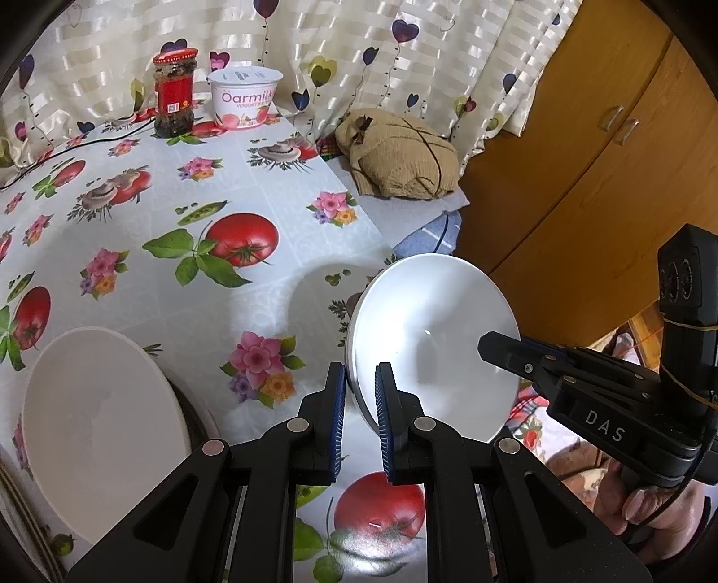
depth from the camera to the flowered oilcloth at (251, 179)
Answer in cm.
27.6 centimetres
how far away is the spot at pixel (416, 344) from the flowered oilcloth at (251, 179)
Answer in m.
0.251 metres
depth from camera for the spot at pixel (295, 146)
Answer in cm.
33.1 centimetres
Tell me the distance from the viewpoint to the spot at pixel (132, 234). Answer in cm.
19.5 centimetres
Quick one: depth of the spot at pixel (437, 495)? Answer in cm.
5.1 centimetres
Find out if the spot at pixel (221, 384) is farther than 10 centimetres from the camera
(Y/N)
Y
